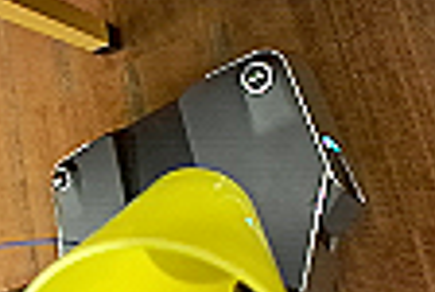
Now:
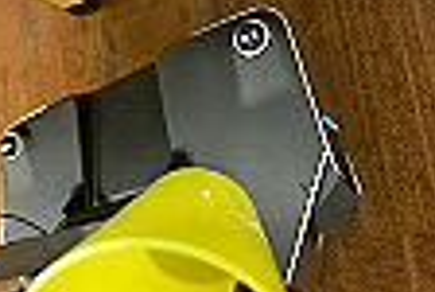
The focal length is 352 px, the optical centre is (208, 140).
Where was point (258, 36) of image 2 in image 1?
[262, 77]
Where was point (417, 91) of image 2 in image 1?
[413, 101]
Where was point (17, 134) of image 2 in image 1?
[66, 169]
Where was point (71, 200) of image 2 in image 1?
hidden
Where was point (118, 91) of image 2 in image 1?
[148, 125]
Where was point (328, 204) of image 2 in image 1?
[335, 212]
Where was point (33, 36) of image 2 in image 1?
[65, 76]
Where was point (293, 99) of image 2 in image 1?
[296, 128]
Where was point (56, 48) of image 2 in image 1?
[87, 85]
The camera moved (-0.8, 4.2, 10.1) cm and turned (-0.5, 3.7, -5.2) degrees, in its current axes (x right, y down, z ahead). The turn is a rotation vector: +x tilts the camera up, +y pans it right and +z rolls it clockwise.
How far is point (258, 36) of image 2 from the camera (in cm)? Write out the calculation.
Match in image 1: (262, 77)
Lens distortion: small
Without the rotation = (262, 77) rotated by (0.5, -3.7, 5.2) degrees = (245, 78)
Parallax in y = 78 - 36 = 42 px
Pixels from centre = 78 - 140 = -62 px
Depth = (focal length * move down - pixels from centre * move ahead) / parallax = (352 * 4.2 - (-62) * 10.1) / 42 = (1478.4 - (-626.2)) / 42 = 2104.6 / 42 = 50.1 cm
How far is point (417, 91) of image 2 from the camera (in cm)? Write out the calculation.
Match in image 1: (413, 101)
Lens distortion: small
Without the rotation = (413, 101) rotated by (0.5, -3.7, 5.2) degrees = (386, 116)
Parallax in x = 386 - 417 = -31 px
Pixels from centre = 386 - 208 = 178 px
Depth = (focal length * move right - pixels from centre * move ahead) / parallax = (352 * (-0.8) - 178 * 10.1) / (-31) = (-281.6 - 1797.8) / (-31) = -2079.4 / (-31) = 67.1 cm
